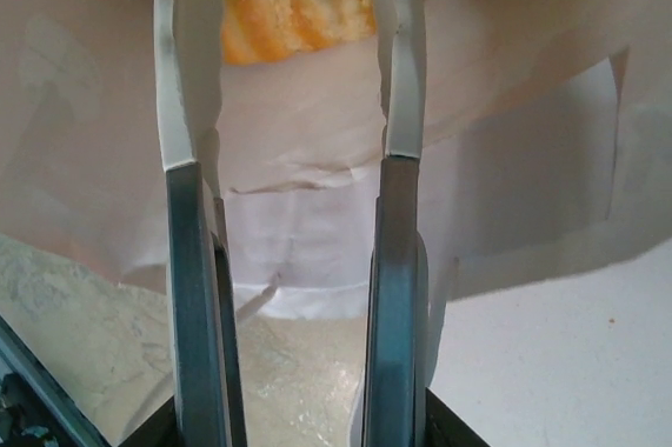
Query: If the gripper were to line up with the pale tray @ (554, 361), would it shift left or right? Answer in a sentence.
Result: Relative to the end effector, the pale tray @ (554, 361) falls on the right.
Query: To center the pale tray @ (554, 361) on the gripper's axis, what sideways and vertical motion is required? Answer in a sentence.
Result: In the gripper frame, pointing the fingers straight at the pale tray @ (554, 361) calls for a shift of 4.3in right and 2.4in down.
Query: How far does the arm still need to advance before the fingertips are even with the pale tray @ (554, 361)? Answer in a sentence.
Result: Along the tool axis, the pale tray @ (554, 361) sits beyond the tool tip by 3.4in.
